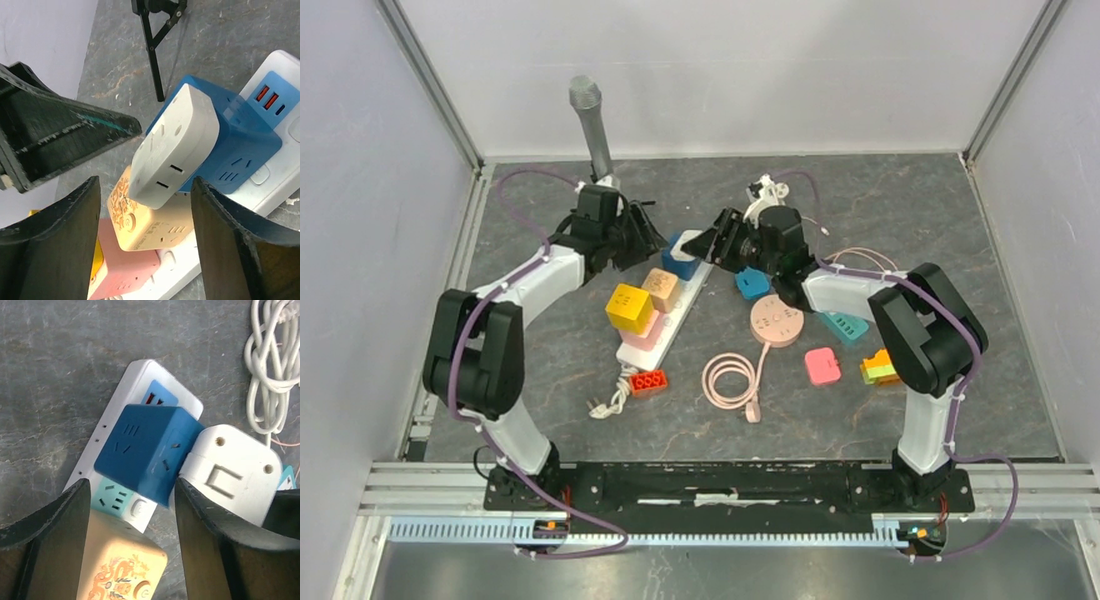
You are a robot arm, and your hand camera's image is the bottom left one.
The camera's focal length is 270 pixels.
Robot, how far forward along the gripper's axis is the white adapter @ (234, 471) from your fingertips? Estimated 0.012 metres.
Tell me if the tool tip is pointed at the blue cube plug @ (147, 450) with no more than 0.02 metres of miss. (Y/N) Y
What advance is still needed to bring the fingertips level with the blue cube plug @ (147, 450)? 0.026 metres.
How far laterally do the gripper fingers have to travel to be aligned with the white adapter @ (234, 471)? Best guess: 0.061 metres to the right.
Estimate the left/right move needed to align the gripper with the beige cube @ (121, 569). That's 0.006 metres to the left.
